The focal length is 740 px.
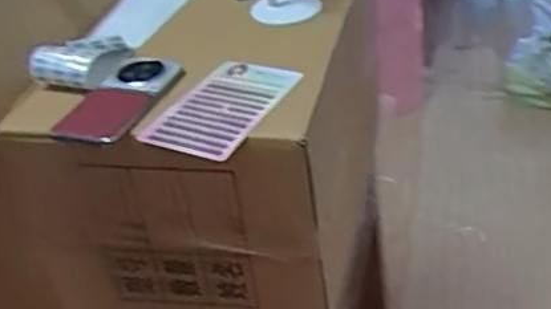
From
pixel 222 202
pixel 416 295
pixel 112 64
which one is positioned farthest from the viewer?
pixel 416 295

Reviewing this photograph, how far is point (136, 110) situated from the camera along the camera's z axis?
87.2 centimetres

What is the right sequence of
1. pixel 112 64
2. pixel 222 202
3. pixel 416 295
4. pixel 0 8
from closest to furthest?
pixel 222 202 → pixel 112 64 → pixel 0 8 → pixel 416 295

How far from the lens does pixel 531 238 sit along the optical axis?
2.16 metres

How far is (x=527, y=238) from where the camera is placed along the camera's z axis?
84.95 inches

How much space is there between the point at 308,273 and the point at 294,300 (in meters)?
0.06

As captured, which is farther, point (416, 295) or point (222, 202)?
point (416, 295)

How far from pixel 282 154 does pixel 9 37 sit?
19.34 inches

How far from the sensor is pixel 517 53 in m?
2.78

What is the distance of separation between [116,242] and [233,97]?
0.23 m

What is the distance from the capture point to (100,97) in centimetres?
90.3

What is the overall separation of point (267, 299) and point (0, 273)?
0.34 meters

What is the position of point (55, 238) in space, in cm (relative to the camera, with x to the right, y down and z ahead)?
(-26.2, 10.0, 94.7)

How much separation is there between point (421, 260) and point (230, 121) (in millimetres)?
1407

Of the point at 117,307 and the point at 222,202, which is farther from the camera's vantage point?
the point at 117,307

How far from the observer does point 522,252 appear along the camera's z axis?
2112 millimetres

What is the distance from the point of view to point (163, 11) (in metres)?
1.17

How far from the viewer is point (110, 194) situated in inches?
35.00

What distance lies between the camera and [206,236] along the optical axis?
0.89 m

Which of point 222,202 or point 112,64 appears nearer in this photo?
point 222,202

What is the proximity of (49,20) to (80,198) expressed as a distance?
30.4cm

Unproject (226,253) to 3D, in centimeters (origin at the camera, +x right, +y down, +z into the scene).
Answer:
(-5.5, 11.6, 88.8)

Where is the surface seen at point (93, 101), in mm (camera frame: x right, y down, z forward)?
(-208, -63, 901)
